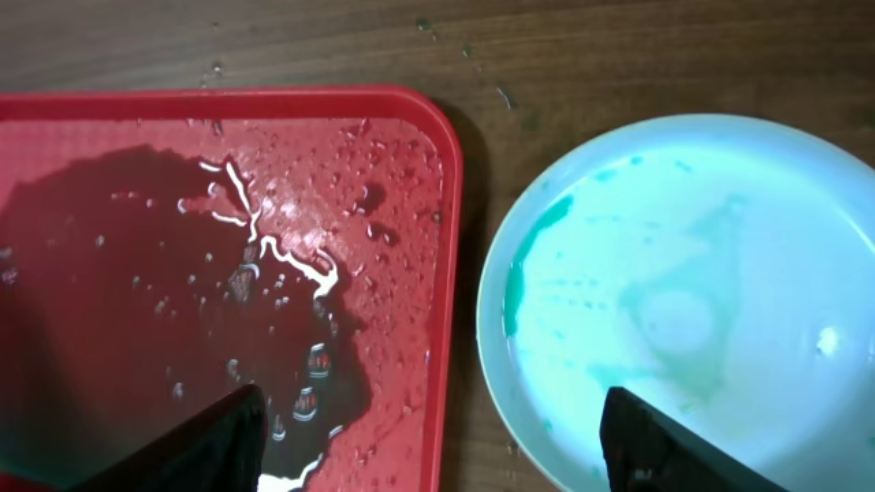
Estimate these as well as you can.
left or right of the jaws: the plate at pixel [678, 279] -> right
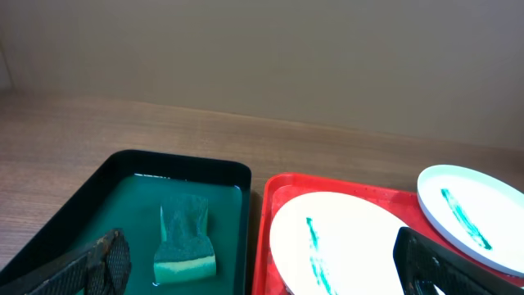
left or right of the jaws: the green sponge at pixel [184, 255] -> left
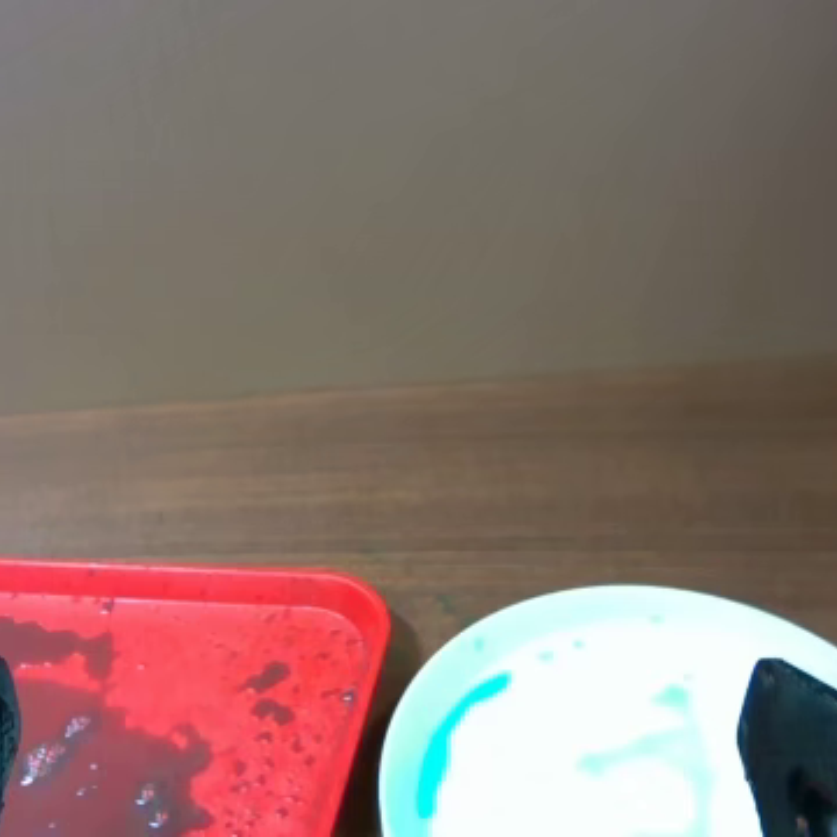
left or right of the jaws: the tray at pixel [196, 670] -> left
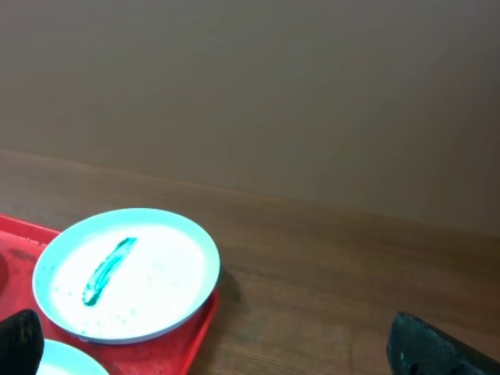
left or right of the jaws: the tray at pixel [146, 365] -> left
